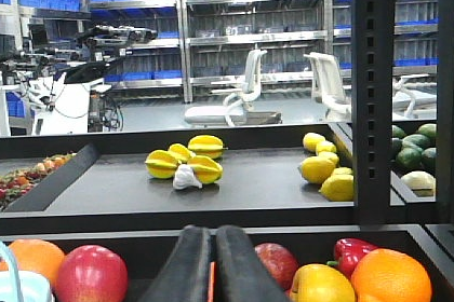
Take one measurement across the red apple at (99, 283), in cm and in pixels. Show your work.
Actual span ≈ 9.3 cm
Edges: (56, 283), (128, 283)
Span in the image = 128 - 56 = 72 px
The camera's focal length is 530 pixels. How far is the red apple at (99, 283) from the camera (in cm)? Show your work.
Depth = focal length · actual span / span in the image = 530 · 9.3 / 72 = 68.5 cm
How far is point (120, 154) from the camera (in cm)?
164.8
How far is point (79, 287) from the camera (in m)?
0.691
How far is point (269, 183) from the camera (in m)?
1.273
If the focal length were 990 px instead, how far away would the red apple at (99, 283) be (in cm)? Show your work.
Depth = focal length · actual span / span in the image = 990 · 9.3 / 72 = 127.9 cm
